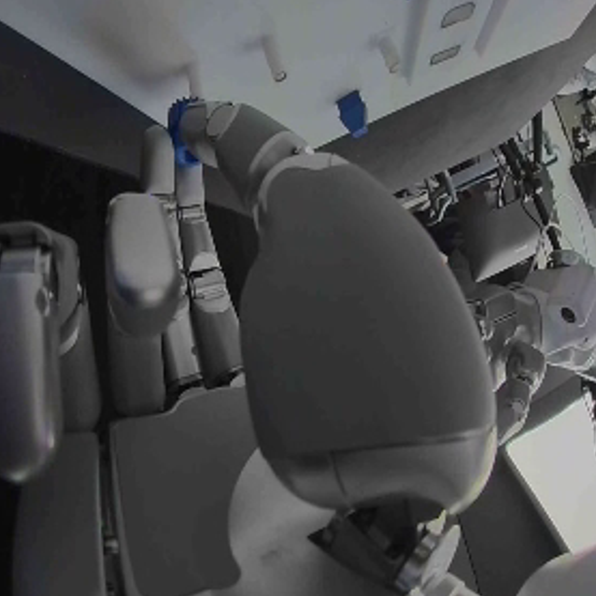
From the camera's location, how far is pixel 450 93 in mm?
252

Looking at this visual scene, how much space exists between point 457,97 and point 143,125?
1.038ft

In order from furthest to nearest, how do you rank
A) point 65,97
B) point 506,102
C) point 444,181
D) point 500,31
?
point 444,181 > point 506,102 > point 500,31 > point 65,97

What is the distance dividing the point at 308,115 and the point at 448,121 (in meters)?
0.244

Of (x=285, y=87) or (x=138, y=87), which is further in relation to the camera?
(x=285, y=87)

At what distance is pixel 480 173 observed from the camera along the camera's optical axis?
1267mm

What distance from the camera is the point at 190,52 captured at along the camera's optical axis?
102 mm

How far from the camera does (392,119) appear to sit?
10.53 inches

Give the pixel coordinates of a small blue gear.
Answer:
[175,115]

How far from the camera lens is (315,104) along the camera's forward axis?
0.594ft

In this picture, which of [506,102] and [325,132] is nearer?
[325,132]

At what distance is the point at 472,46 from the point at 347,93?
102mm

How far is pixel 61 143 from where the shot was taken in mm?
115

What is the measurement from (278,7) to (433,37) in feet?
0.345

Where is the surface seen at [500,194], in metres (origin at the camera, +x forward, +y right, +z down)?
(1.314, 1.085, -0.371)

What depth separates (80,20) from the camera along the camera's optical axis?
63mm

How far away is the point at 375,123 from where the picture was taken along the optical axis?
26.3 cm

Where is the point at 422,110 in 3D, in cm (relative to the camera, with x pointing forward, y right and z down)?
(27.2, 14.0, -15.3)
